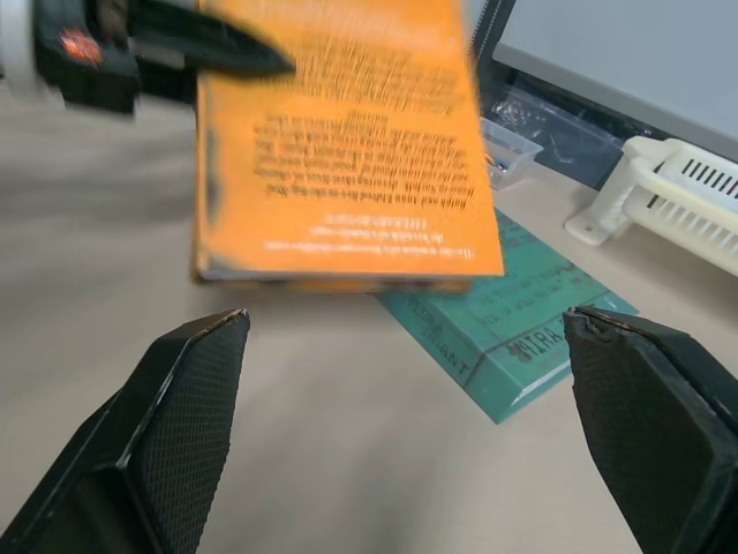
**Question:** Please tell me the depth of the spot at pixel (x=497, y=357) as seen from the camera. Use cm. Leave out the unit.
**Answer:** 25.4

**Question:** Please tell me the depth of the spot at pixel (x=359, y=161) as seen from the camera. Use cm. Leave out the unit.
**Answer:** 23.1

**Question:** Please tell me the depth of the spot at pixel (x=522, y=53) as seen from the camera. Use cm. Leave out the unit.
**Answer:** 83.1

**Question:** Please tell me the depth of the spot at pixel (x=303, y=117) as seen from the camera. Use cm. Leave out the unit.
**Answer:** 22.6

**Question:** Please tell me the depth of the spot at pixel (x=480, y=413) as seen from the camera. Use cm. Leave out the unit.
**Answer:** 26.9

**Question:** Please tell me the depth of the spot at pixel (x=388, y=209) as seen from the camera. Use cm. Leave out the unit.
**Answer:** 23.0

